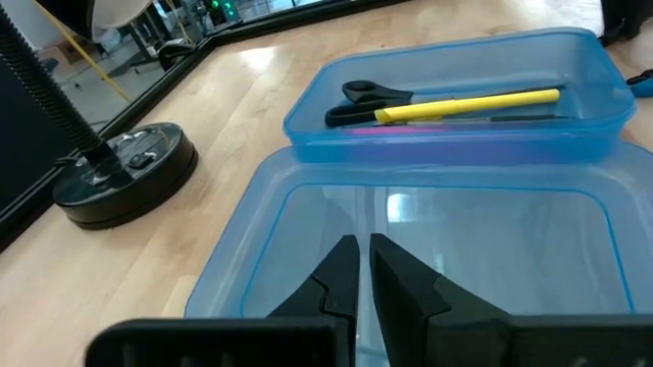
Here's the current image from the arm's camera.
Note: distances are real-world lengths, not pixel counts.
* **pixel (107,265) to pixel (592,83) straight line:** 0.387 meters
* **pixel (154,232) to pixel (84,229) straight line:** 0.088 meters
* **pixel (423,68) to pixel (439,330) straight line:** 0.317 meters
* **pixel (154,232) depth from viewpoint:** 0.272 meters
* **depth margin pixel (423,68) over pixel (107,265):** 0.071 meters
